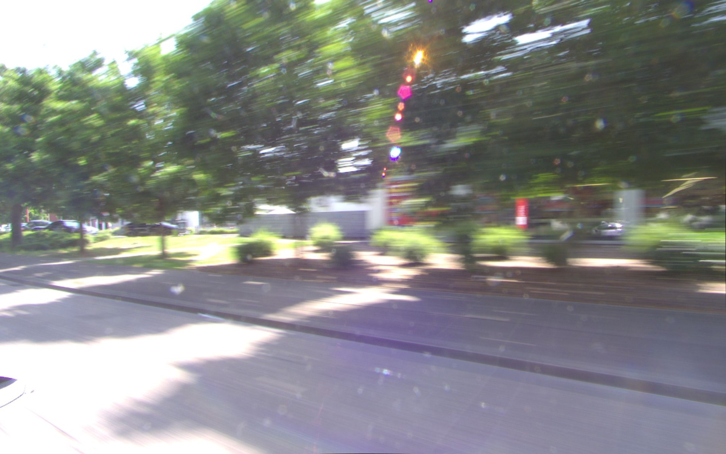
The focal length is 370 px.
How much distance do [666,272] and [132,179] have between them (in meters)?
16.8

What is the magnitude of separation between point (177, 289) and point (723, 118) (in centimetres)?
1093

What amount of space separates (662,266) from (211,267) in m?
12.6

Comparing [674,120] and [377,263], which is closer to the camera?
[674,120]

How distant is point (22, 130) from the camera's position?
18.0m

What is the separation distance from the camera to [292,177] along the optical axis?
38.5 ft

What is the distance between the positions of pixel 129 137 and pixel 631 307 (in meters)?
15.8

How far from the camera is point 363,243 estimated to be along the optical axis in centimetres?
1889

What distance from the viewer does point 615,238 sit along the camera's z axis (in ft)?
46.4

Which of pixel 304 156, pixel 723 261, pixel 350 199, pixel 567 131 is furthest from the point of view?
pixel 350 199

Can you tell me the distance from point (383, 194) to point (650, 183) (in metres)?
12.7

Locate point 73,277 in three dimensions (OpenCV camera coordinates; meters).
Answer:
(-8.84, 1.29, 11.31)

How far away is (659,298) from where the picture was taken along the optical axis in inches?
251

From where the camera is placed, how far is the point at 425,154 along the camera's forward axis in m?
6.76

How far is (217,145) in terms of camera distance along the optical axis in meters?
10.5

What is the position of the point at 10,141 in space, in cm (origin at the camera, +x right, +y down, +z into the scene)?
(-1625, -408, 1706)

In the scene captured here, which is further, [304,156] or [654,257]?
[304,156]

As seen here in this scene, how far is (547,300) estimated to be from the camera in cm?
678

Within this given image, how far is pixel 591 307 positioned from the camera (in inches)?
244

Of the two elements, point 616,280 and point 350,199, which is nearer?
point 616,280

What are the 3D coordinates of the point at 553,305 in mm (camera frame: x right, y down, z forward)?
(3276, 1179, 6405)

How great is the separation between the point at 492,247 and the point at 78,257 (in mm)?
18519

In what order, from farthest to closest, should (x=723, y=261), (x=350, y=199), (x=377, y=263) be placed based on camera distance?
(x=350, y=199)
(x=377, y=263)
(x=723, y=261)
